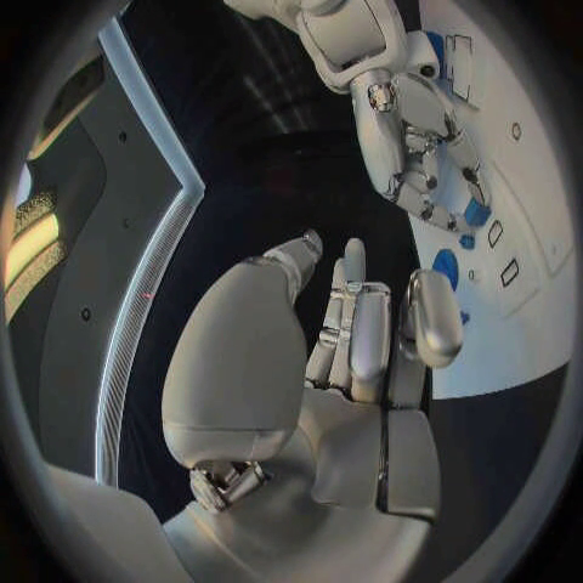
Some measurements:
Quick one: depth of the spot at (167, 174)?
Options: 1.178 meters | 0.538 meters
1.178 meters

